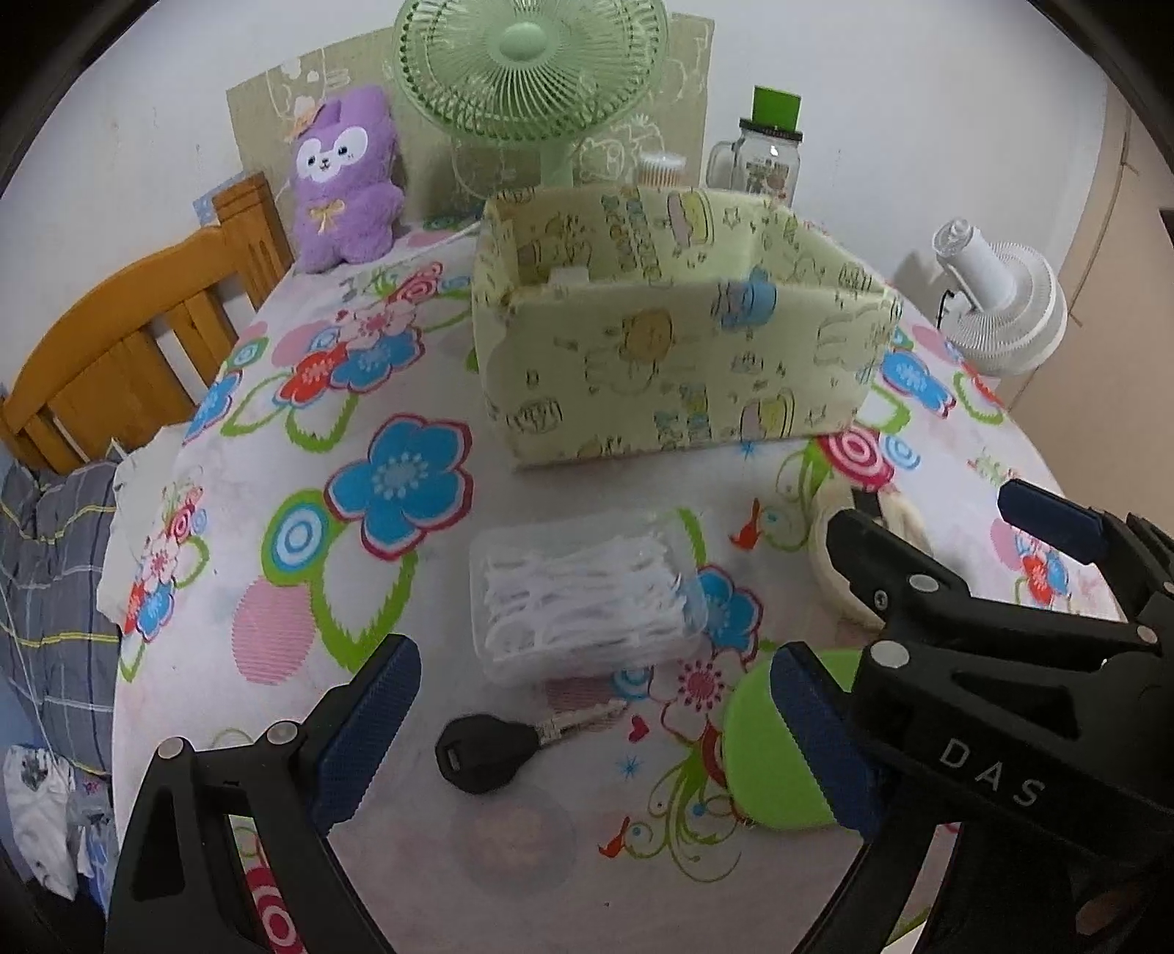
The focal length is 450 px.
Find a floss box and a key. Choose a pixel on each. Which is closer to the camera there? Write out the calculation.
Floss box: pixel (580, 599), depth: about 16.9 cm
Key: pixel (507, 745), depth: about 14.7 cm
Comparison: 14.7 < 16.9
Closer to the camera: key
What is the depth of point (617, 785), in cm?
14.3
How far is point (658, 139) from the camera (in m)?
0.42
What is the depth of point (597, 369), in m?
0.17
